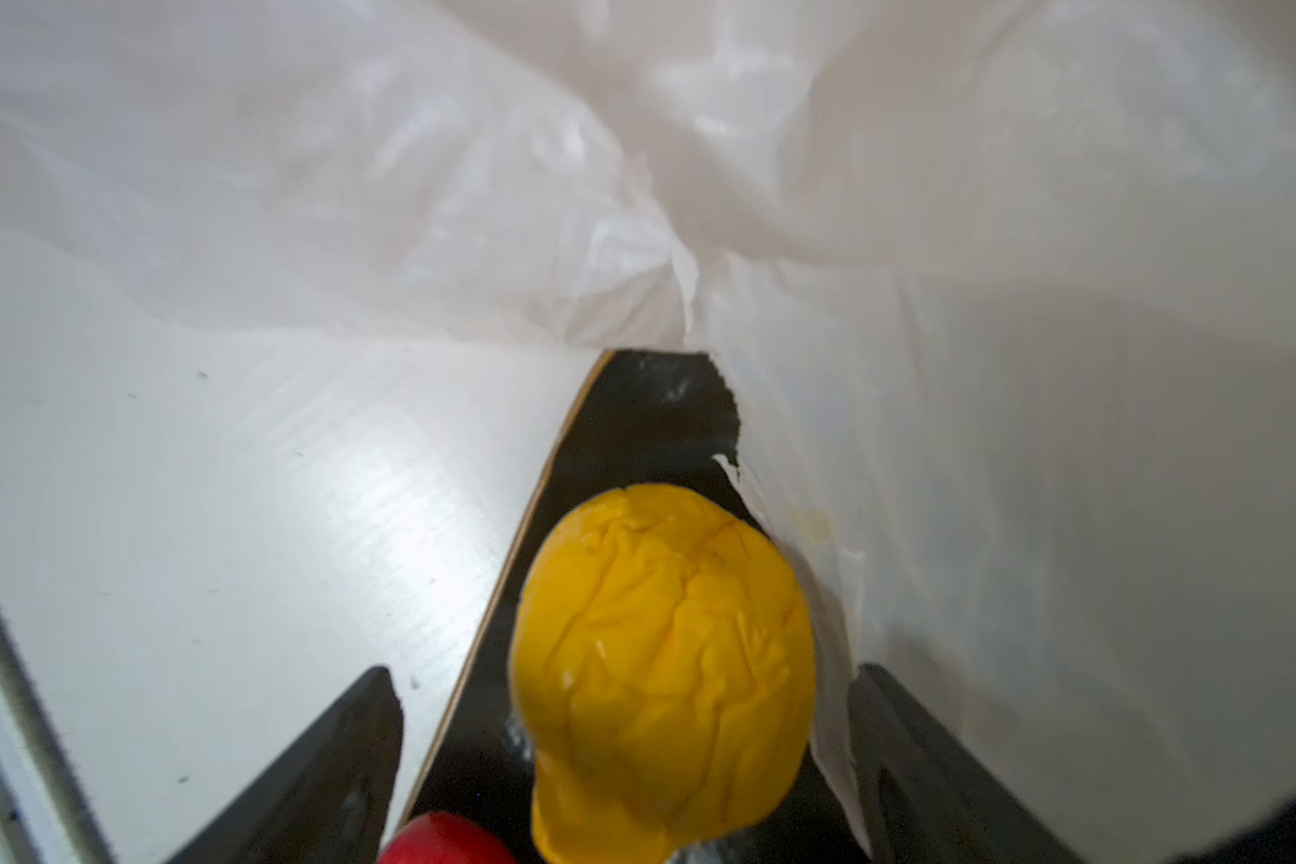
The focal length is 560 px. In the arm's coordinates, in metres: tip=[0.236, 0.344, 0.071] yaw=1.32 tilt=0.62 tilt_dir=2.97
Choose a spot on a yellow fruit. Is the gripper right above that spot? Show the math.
Yellow fruit: pixel (662, 653)
Where the gripper would land: (616, 697)
Gap right in the picture: about 0.008 m
Gap up in the picture: about 0.006 m
Picture right, in the arm's axes = (cos(yaw), sin(yaw)) = (cos(1.32), sin(1.32)) = (0.248, 0.969)
Picture up, in the arm's axes = (-sin(yaw), cos(yaw)) = (-0.969, 0.248)
Move = gap right * picture right + gap up * picture up = 0.008 * (0.248, 0.969) + 0.006 * (-0.969, 0.248) = (-0.004, 0.009) m
Goal = tip + move = (0.236, 0.344) + (-0.004, 0.009) = (0.232, 0.353) m
Distance to move = sqrt((-0.004)^2 + 0.009^2) = 0.010 m
Lined up (within 0.02 m)? 0.010 < 0.02, so yes
